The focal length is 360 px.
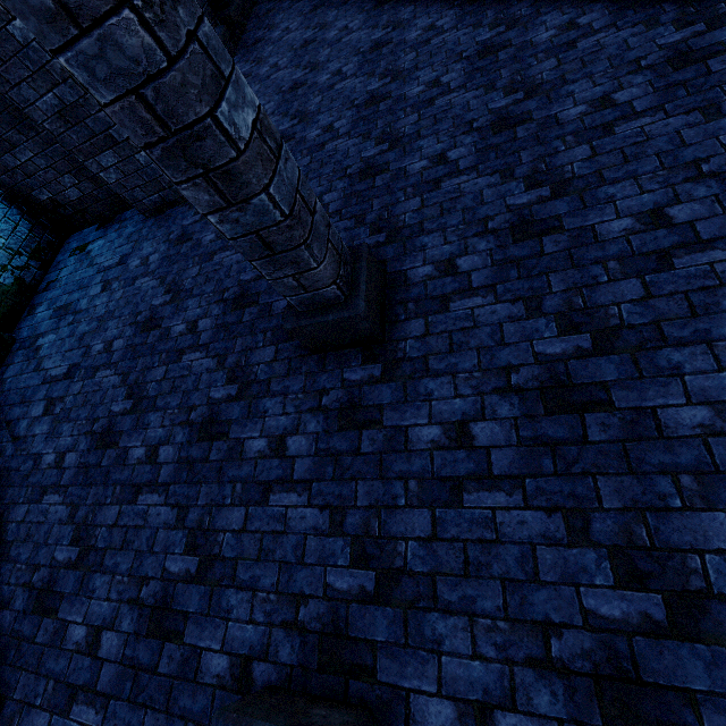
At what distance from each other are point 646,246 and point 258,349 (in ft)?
10.9

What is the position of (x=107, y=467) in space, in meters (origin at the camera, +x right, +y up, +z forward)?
(-2.67, -1.09, 3.79)

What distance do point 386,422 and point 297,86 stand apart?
629 cm

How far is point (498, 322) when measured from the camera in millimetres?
2762

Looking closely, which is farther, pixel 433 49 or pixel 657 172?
pixel 433 49

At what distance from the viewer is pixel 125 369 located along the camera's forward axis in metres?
4.46

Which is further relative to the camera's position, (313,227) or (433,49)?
(433,49)

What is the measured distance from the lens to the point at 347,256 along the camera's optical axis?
111 inches

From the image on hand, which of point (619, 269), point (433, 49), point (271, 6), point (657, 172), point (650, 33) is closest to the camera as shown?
point (619, 269)

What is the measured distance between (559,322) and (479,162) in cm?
201

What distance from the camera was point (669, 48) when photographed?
130 inches

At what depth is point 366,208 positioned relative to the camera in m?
3.99

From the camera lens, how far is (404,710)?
6.45 feet

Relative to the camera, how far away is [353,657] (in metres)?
2.17

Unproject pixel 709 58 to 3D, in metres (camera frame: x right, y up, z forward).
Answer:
(2.93, 2.58, 3.07)

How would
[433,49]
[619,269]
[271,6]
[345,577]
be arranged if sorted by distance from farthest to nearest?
[271,6] → [433,49] → [619,269] → [345,577]

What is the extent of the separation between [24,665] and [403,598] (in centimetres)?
345

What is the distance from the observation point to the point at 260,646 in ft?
7.89

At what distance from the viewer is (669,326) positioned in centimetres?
229

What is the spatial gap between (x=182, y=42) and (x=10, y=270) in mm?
7365

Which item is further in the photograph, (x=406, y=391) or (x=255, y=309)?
(x=255, y=309)

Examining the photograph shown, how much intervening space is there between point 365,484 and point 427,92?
15.5 feet

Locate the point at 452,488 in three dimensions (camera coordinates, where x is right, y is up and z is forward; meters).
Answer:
(0.58, -0.82, 2.37)
